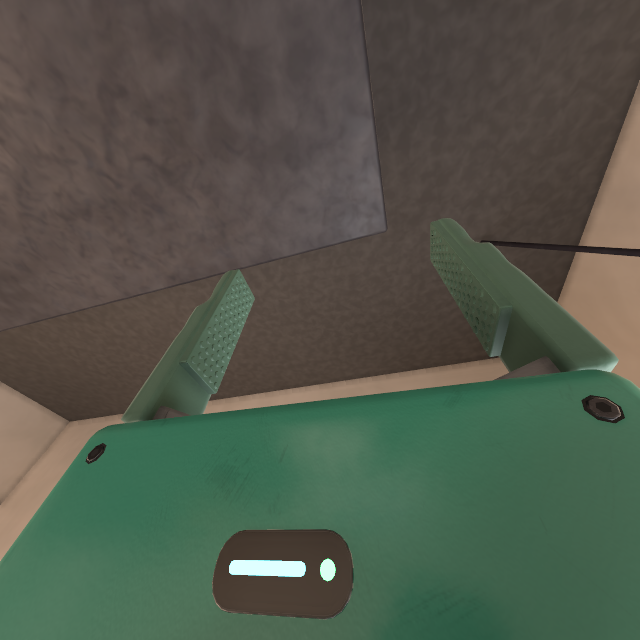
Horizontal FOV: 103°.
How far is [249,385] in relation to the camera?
1986mm

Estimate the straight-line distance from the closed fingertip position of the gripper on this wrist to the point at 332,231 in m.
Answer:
0.357

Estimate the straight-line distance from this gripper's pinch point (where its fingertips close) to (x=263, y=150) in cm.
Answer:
35.7

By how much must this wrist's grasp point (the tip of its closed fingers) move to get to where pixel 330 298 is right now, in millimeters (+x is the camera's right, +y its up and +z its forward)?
(53, 91, 1297)

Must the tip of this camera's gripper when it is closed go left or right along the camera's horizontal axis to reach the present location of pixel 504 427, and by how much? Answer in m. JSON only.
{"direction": "right", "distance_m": 0.021}

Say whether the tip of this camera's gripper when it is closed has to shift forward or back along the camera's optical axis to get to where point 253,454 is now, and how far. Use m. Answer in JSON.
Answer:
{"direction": "back", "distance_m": 0.097}

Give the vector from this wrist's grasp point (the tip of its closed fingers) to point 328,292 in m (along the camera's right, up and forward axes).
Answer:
(0.041, 0.123, 1.272)

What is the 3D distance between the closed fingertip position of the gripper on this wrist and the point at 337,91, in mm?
352

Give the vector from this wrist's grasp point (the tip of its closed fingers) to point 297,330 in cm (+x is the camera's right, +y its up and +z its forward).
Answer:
(-14.9, -9.7, 146.0)

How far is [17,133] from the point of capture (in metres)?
0.391

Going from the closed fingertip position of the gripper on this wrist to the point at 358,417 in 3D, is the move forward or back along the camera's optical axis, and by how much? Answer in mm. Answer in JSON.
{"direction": "back", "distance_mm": 97}

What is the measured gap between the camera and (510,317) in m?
0.074

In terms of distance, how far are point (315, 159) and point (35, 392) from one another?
308.3cm

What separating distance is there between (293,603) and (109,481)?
0.142 ft

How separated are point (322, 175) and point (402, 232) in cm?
88.2

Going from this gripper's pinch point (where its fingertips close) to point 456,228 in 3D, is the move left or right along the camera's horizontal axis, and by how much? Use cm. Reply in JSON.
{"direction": "right", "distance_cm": 5.4}

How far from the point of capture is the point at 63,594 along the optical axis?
0.038m

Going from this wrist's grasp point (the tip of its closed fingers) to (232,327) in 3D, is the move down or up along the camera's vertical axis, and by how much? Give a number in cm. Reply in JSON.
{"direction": "down", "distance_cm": 3.5}

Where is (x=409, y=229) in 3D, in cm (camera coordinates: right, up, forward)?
(41.7, 42.1, 118.0)

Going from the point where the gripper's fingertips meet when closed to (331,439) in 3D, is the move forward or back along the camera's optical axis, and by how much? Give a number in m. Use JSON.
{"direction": "back", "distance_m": 0.099}
